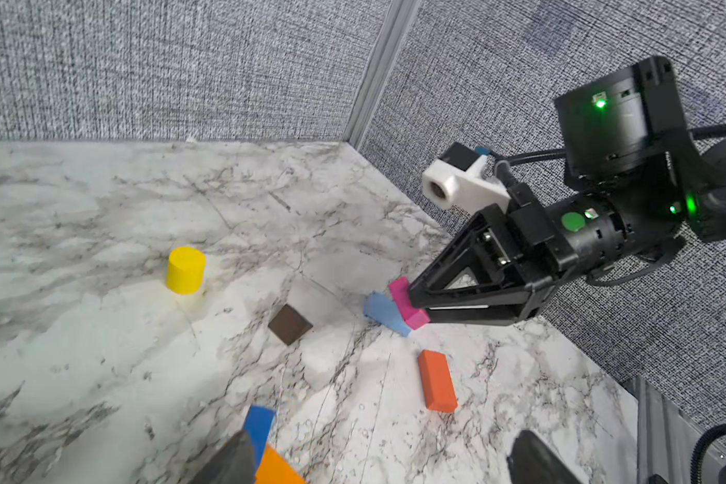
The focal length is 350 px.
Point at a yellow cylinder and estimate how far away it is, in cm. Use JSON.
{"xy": [186, 261], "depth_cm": 31.7}
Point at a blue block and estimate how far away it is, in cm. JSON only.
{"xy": [379, 306], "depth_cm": 41.1}
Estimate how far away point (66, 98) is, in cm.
41.1
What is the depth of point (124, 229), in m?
0.349
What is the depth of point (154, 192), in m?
0.404
